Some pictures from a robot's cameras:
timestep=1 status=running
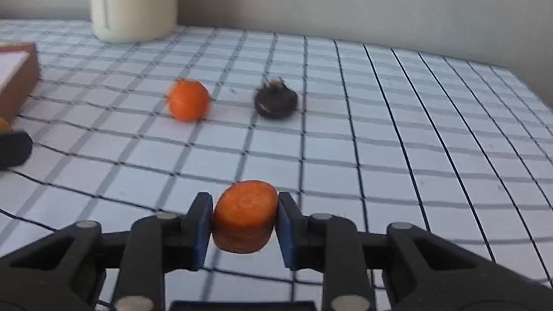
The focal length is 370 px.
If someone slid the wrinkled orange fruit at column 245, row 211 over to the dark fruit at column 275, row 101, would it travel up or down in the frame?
up
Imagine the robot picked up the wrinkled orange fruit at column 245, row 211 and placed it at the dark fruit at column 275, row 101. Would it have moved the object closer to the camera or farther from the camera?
farther
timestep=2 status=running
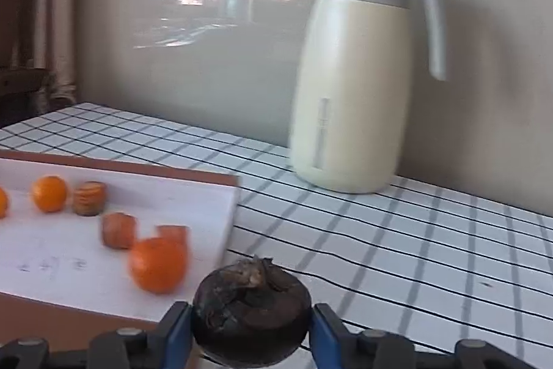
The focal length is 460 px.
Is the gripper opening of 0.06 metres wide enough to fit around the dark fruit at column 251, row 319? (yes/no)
yes
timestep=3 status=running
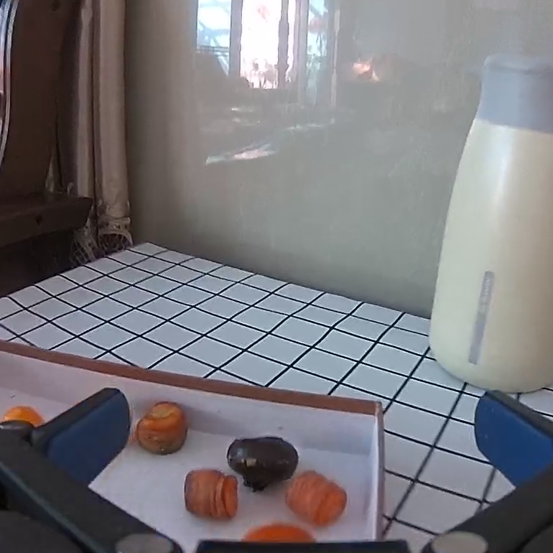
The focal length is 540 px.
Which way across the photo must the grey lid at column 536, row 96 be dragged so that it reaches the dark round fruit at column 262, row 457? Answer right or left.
left
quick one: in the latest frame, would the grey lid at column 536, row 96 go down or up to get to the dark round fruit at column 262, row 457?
down
